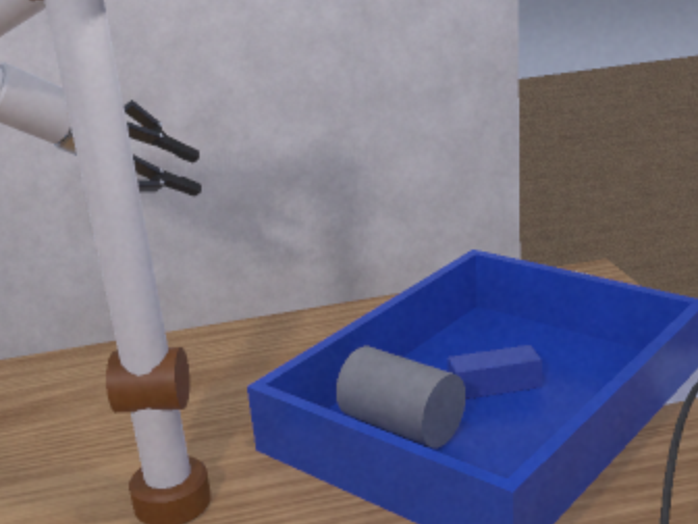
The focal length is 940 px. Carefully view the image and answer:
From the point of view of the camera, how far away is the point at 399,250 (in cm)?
163.5

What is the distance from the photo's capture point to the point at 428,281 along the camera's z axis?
1109 mm

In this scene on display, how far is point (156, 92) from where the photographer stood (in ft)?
4.753

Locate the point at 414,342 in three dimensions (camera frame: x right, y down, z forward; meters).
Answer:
(0.078, 0.095, 1.106)

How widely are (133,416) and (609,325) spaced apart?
1.833 ft

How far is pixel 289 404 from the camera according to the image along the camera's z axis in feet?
2.889

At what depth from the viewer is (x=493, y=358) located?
1.000 m

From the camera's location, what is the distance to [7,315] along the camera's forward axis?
5.011ft

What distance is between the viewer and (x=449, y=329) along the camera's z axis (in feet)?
3.765

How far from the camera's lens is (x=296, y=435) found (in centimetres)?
89.2

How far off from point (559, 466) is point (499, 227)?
90.5cm

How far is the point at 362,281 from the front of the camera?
1.642 m

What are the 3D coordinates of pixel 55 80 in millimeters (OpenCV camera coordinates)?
(-440, -272, 1410)

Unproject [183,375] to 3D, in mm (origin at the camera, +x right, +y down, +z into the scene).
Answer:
(-145, 100, 824)
